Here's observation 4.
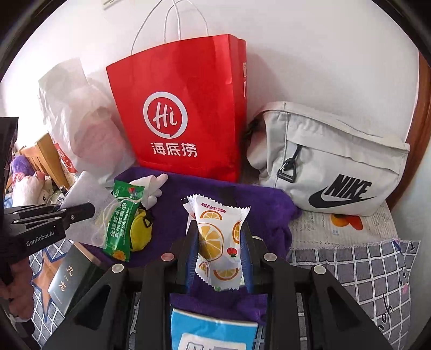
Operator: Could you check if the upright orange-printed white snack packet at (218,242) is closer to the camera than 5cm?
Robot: No
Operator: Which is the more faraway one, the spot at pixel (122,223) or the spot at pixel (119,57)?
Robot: It's the spot at pixel (119,57).
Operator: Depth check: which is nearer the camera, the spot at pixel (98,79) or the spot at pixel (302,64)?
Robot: Going with the spot at pixel (302,64).
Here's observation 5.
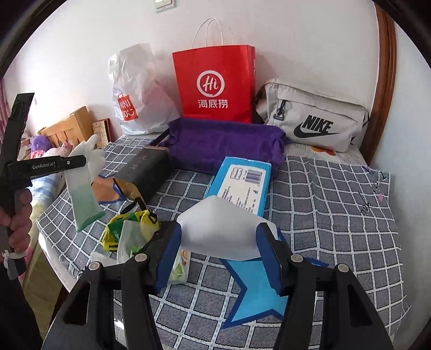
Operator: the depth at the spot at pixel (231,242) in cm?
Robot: It's 11.4cm away.
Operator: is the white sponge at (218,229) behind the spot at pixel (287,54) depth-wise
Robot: No
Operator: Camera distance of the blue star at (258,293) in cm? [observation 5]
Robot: Approximately 18.6cm.
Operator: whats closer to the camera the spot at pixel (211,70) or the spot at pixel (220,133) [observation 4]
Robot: That would be the spot at pixel (211,70).
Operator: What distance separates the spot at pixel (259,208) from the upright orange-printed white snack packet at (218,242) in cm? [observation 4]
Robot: Around 17.5cm.
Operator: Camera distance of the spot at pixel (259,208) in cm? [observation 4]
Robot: It's 26.9cm away.
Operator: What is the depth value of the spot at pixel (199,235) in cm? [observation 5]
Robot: About 11.3cm.
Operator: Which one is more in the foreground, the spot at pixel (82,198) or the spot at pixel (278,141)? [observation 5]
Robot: The spot at pixel (82,198), by the look of it.
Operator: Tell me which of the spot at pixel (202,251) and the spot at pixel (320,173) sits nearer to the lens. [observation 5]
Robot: The spot at pixel (202,251), it seems.
